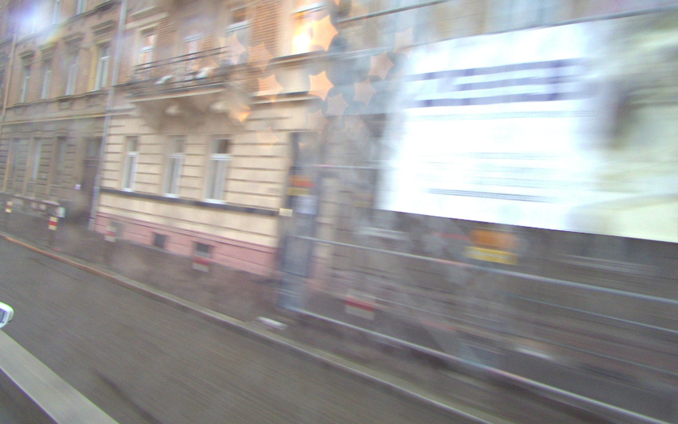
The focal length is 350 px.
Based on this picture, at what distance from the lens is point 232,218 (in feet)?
29.7

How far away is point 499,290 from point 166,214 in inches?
367

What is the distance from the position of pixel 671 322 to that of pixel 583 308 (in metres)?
0.97

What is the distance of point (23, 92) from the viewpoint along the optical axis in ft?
58.5

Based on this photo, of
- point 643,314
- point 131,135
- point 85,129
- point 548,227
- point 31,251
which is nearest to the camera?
point 548,227

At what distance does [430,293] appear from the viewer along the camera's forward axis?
20.6 feet

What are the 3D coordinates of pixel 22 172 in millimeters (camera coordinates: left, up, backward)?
(15278, 2233, -16718)

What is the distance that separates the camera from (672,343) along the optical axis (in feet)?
15.2

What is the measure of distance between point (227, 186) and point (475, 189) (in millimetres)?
7048

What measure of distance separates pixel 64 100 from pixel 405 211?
17.2 metres

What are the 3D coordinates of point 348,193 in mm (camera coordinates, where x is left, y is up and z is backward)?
(-156, 562, -7385)

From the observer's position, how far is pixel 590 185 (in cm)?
332

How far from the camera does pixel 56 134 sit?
15089 mm

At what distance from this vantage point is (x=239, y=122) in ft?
29.2

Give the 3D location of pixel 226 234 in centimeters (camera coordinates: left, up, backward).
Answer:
(301, -34, -917)

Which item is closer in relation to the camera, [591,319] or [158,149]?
[591,319]

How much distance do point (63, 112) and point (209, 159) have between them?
32.9 feet

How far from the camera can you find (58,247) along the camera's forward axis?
8688 mm

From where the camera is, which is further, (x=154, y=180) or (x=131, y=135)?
(x=131, y=135)

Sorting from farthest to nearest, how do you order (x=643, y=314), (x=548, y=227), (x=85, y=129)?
1. (x=85, y=129)
2. (x=643, y=314)
3. (x=548, y=227)

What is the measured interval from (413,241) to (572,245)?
2.55 meters

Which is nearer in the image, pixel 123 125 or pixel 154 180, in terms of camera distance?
pixel 154 180

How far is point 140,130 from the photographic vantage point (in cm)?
1159
